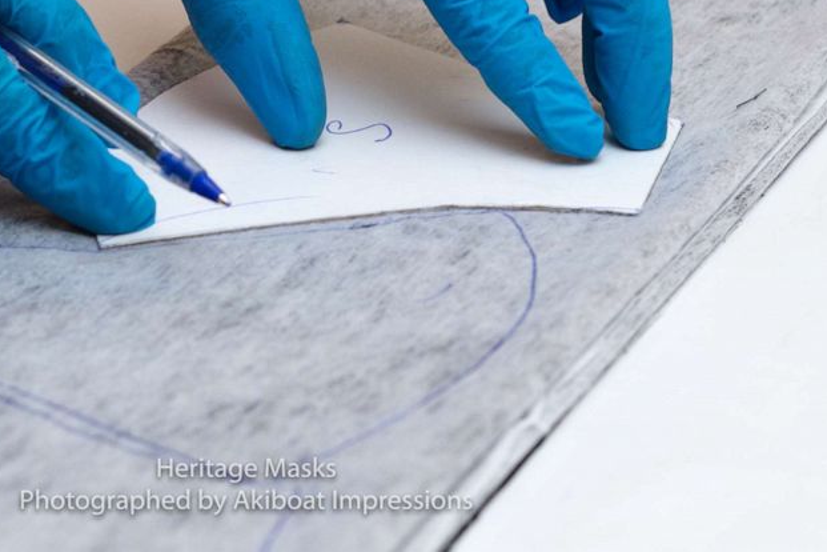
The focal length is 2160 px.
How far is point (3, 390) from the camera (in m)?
0.533
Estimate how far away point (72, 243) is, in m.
0.591
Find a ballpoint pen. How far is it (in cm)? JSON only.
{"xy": [105, 116], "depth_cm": 57.4}
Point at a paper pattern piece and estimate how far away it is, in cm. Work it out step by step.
Position in the image: (376, 148)
Opposite edges: (140, 168), (667, 148)
Span in pixels = sqrt((667 - 140)^2 + (168 - 148)^2) = 527 px
Real span: about 15.1 cm
Distance = focal length * real span / span in pixels = 2160 * 15.1 / 527 = 61.9 cm
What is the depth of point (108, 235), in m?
0.592
